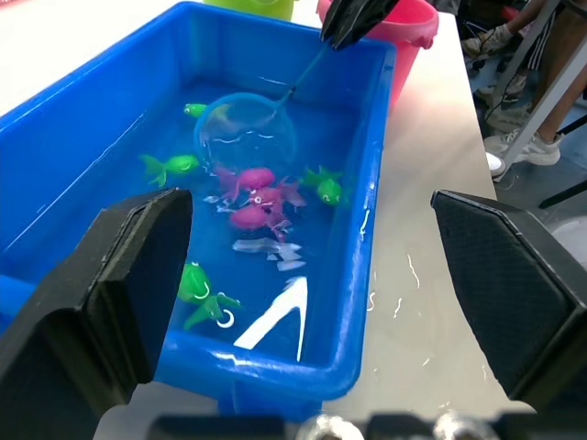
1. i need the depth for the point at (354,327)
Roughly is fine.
It's about 5 in away.
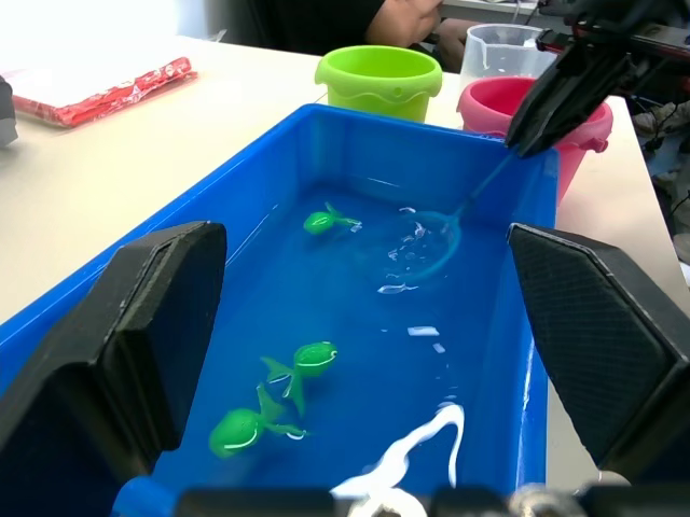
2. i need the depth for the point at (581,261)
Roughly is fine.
It's about 3 in away.
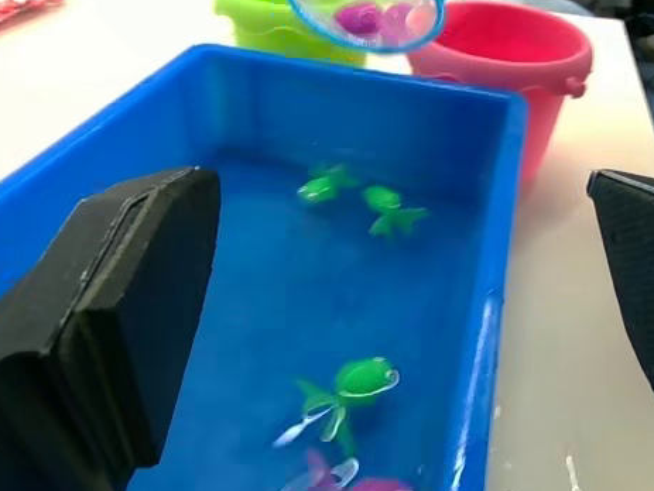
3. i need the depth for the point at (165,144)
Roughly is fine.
It's about 12 in away.
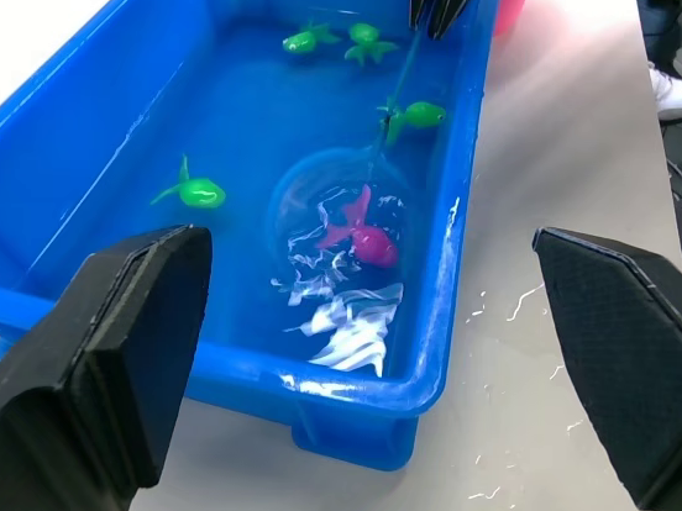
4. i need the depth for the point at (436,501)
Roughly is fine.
It's about 7 in away.
